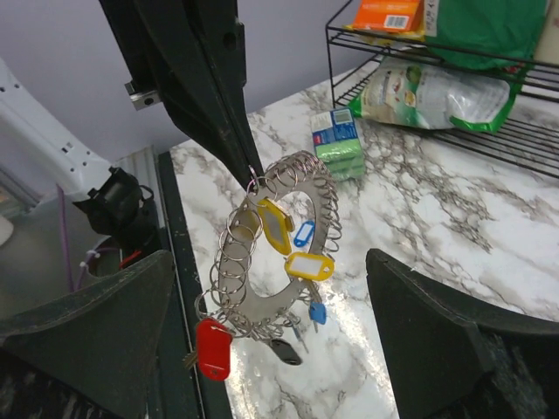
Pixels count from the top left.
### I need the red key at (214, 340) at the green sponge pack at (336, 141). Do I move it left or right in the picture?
Right

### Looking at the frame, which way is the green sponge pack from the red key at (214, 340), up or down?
Up

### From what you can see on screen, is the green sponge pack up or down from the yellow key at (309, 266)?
Up

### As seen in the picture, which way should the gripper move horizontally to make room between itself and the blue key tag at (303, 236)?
Left

